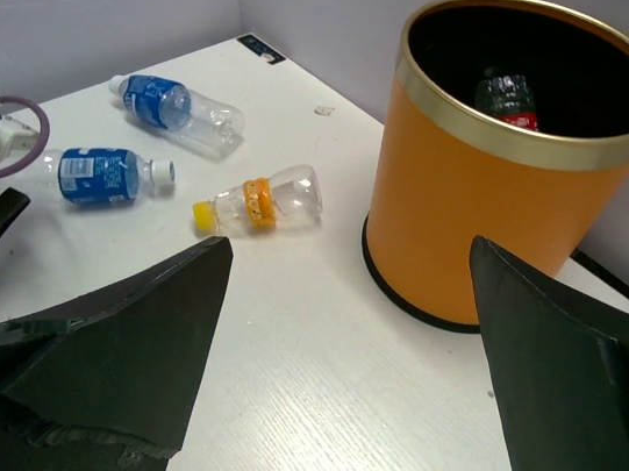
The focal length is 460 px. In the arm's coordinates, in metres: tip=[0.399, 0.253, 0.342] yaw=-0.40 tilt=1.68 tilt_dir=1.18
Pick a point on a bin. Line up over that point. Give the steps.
Bin: at (463, 175)
Where the gripper would land: below the picture
Offset right in the picture ≈ 0.091 m
Offset up in the picture ≈ 0.167 m
Picture right, in the arm's axes = (cos(yaw), sin(yaw)) = (cos(-0.40), sin(-0.40)) = (0.921, -0.389)
Picture up, in the arm's axes = (-sin(yaw), cos(yaw)) = (0.389, 0.921)
Move = offset right · picture right + offset up · picture up = 0.091 · (0.921, -0.389) + 0.167 · (0.389, 0.921) = (0.149, 0.118) m
New position = tip + move = (0.399, 0.253) + (0.149, 0.118) = (0.548, 0.371) m
Distance to move = √(0.149² + 0.118²) = 0.190 m
Lined up before moving (within 0.02 m)? 0.190 ≥ 0.02, so no
